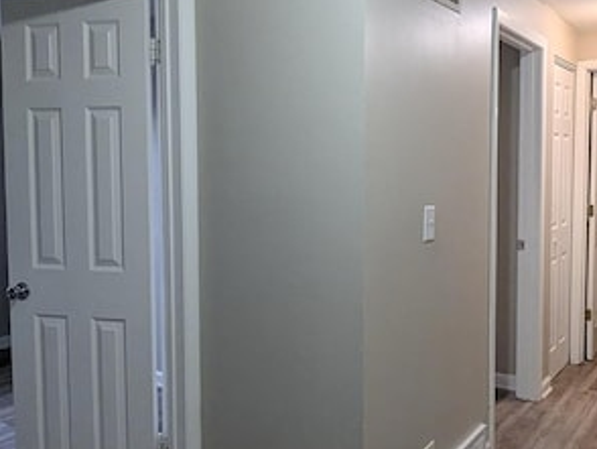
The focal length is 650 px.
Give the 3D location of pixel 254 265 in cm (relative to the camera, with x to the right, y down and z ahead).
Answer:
(-15, 14, 236)

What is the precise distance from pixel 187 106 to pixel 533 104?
2.19m

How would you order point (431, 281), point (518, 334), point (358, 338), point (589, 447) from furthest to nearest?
point (518, 334)
point (589, 447)
point (431, 281)
point (358, 338)

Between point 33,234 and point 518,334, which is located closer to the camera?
point 33,234

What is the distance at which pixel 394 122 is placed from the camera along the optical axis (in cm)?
223

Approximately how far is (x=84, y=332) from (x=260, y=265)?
80cm

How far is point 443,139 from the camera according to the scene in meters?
2.58

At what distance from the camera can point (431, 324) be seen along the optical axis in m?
2.57

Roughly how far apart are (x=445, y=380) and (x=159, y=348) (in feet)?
3.88

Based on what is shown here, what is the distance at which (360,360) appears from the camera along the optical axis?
7.00ft

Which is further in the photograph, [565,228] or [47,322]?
[565,228]

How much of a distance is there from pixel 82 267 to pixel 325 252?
1021mm

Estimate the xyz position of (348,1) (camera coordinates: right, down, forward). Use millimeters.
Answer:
(163, -713, 2047)

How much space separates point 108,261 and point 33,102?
69 cm

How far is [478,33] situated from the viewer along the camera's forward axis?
284 cm

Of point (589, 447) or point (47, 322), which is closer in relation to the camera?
point (47, 322)

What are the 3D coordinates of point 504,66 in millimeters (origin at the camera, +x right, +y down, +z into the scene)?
(1290, -989, 3932)

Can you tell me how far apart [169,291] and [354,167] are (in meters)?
0.92

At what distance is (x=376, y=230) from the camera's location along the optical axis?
7.07 ft

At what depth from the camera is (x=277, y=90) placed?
2243 millimetres

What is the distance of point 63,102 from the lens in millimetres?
2567

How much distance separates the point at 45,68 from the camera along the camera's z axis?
260 centimetres

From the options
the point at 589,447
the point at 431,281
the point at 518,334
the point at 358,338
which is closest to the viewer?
the point at 358,338
